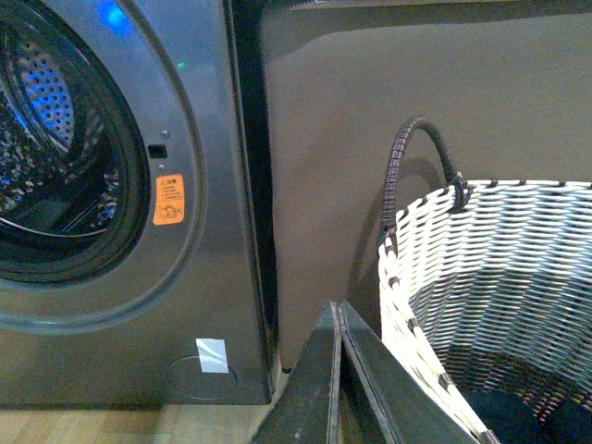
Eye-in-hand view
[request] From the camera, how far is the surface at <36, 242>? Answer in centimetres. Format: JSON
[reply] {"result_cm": 51.5}
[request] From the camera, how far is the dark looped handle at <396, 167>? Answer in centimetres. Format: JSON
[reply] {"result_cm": 28.6}
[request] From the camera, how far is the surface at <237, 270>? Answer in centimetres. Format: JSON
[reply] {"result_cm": 46.7}
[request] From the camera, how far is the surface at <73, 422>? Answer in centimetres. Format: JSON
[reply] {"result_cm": 62.5}
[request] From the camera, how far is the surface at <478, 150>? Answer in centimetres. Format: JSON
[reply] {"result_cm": 38.9}
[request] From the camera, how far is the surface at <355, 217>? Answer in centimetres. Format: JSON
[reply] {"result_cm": 43.8}
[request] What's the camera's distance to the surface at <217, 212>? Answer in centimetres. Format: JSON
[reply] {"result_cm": 42.7}
